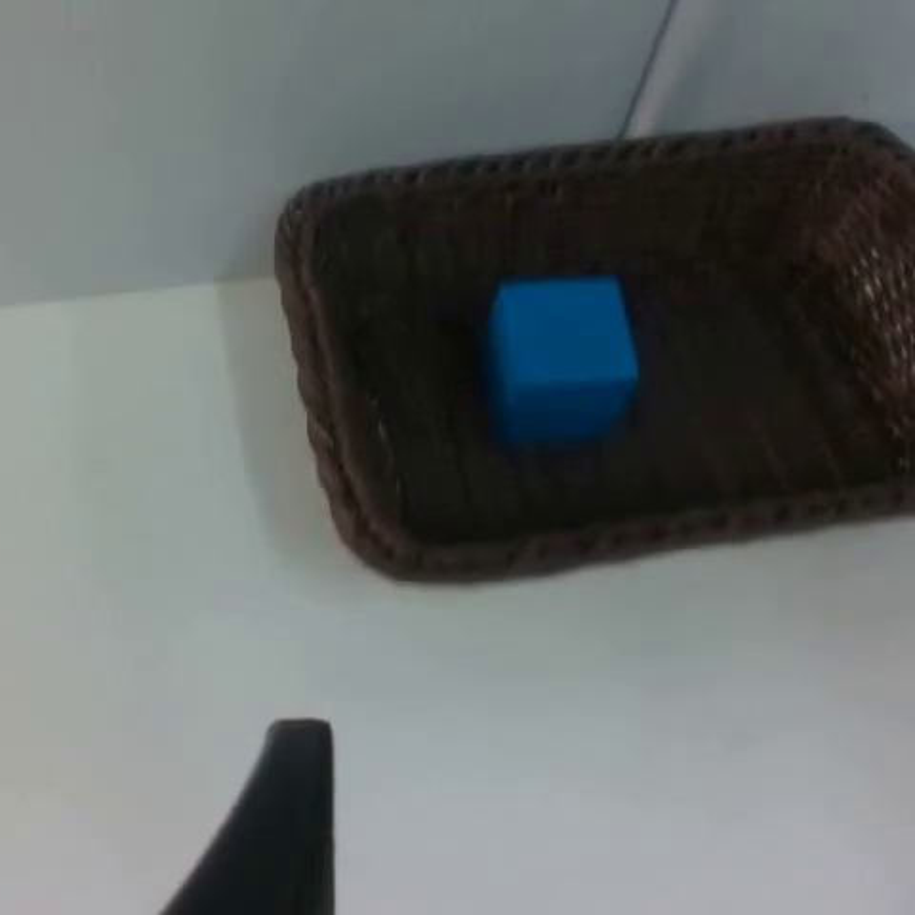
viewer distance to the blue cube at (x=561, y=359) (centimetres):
46.1
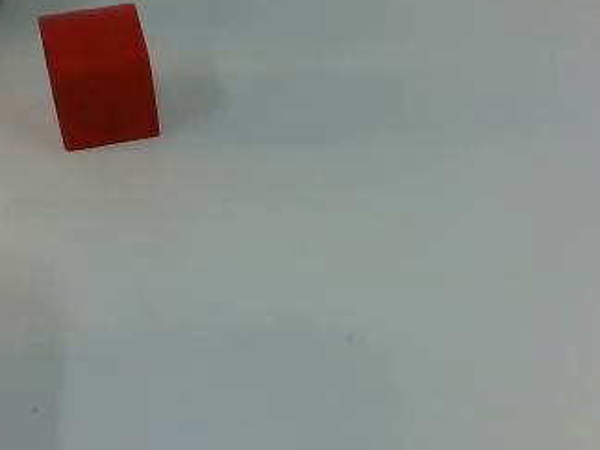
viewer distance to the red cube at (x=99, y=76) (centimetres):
53.3
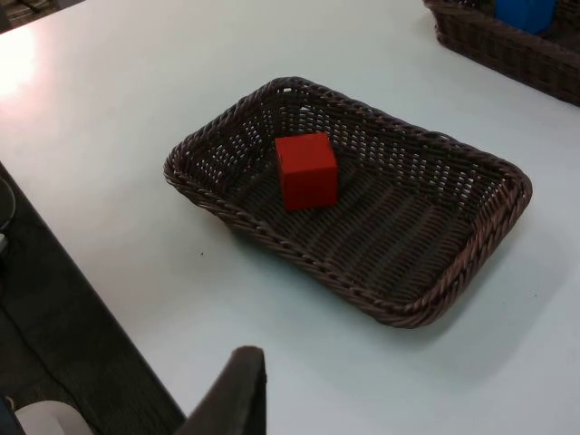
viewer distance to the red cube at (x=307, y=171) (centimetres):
48.9
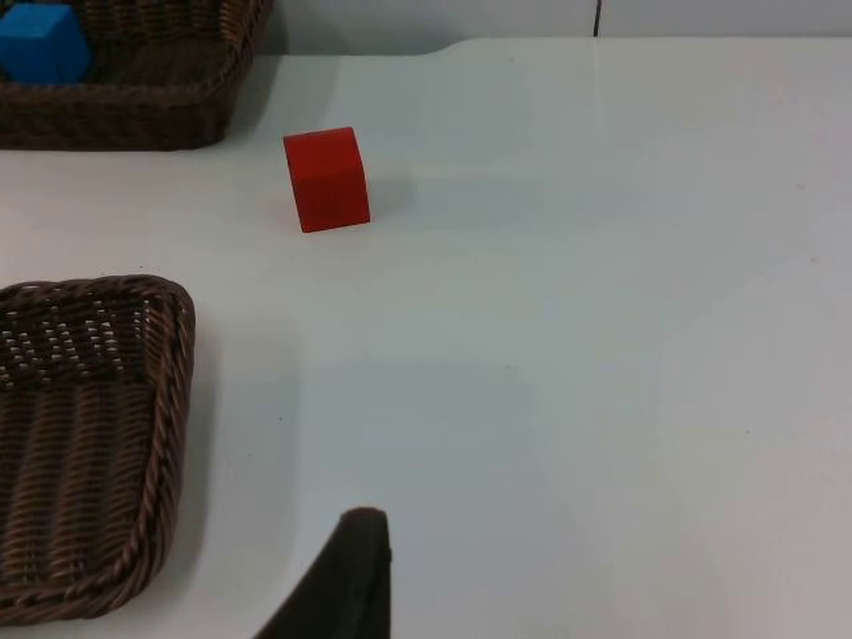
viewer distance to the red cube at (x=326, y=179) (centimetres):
53.3
